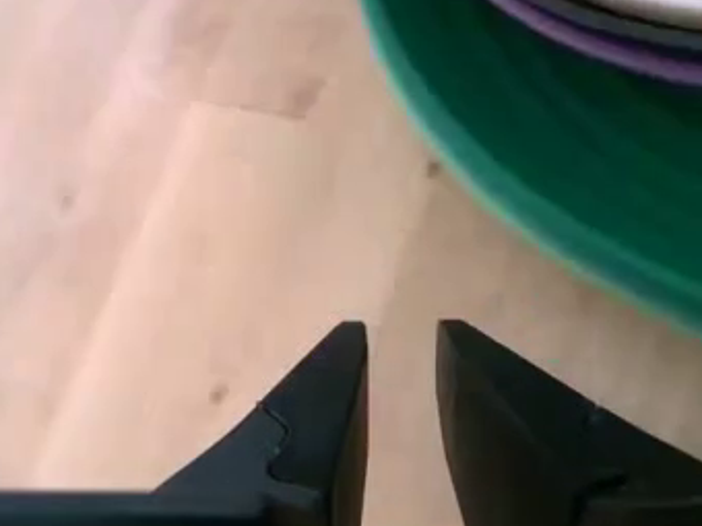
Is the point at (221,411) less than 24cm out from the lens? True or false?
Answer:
True.
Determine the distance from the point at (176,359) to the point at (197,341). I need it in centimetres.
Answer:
Estimated: 0.8cm.
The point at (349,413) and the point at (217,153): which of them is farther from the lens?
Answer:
The more distant is the point at (217,153).
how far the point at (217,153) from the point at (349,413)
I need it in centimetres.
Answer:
Looks like 15.5cm.
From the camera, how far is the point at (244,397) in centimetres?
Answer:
Roughly 18.5cm.
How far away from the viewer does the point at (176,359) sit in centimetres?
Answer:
I'd say 19.6cm.
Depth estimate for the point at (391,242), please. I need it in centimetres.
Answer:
18.2cm, roughly.
